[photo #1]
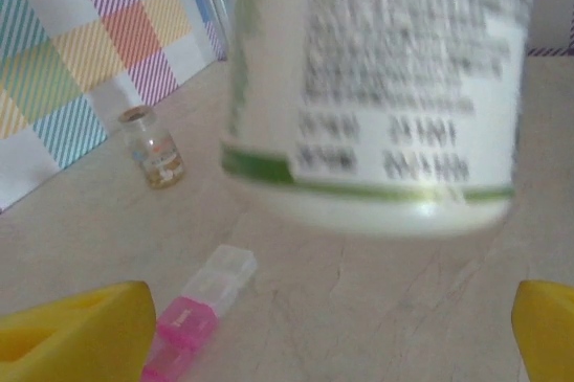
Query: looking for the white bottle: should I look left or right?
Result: right
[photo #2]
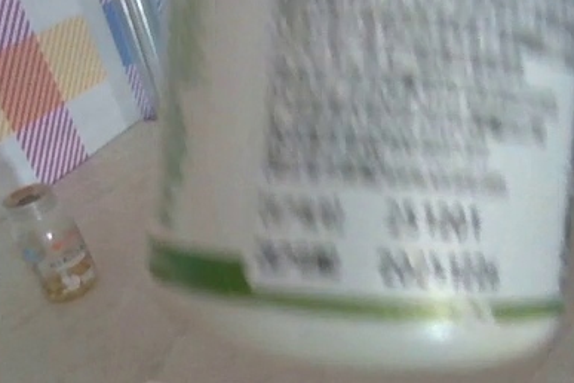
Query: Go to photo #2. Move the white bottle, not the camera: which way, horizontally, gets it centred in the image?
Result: left
